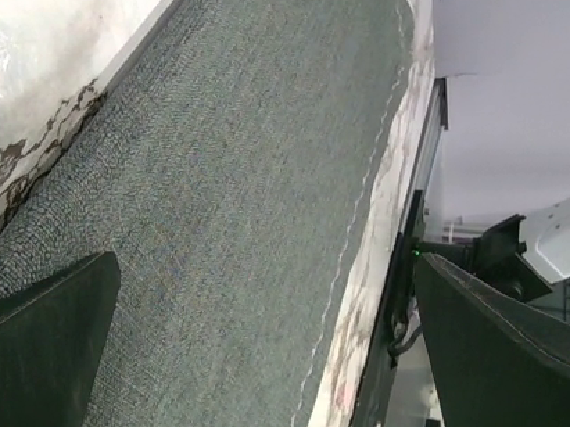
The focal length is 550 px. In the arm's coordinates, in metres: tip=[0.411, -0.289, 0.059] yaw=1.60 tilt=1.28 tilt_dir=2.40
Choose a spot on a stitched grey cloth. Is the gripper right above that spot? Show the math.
Stitched grey cloth: at (218, 169)
Going straight down, the gripper lands at: (137, 251)
Gap right in the image ≈ 0.050 m
Gap up in the image ≈ 0.022 m
Image right, in the arm's axes = (cos(yaw), sin(yaw)) = (cos(1.60), sin(1.60)) = (-0.029, 1.000)
Image up, in the arm's axes = (-sin(yaw), cos(yaw)) = (-1.000, -0.029)
Move = gap right × image right + gap up × image up = 0.050 × (-0.029, 1.000) + 0.022 × (-1.000, -0.029) = (-0.023, 0.049) m
Target = tip + move = (0.411, -0.289) + (-0.023, 0.049) = (0.388, -0.240) m
Distance to move = √((-0.023)² + 0.049²) = 0.054 m
Lined up (within 0.02 m)? 0.054 ≥ 0.02, so no
